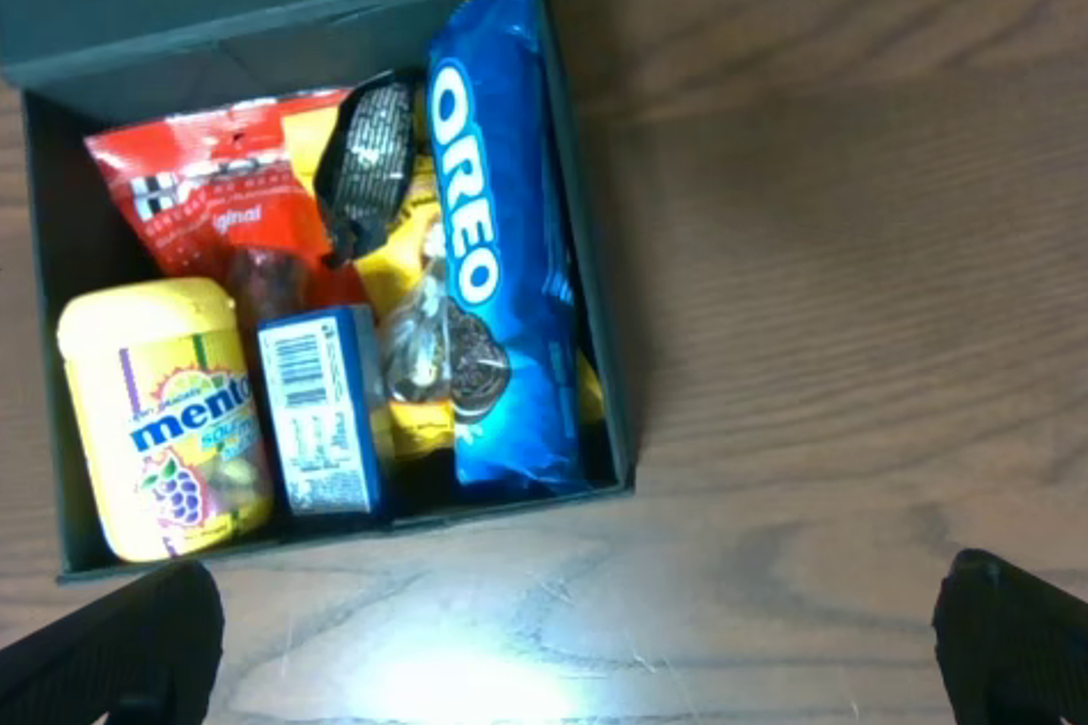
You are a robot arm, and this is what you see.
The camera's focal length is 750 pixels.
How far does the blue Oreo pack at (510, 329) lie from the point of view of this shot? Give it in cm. 23.7 cm
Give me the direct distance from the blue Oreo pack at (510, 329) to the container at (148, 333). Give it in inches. 4.7 in
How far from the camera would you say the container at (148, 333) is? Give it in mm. 242 mm
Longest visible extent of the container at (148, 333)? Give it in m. 0.089 m
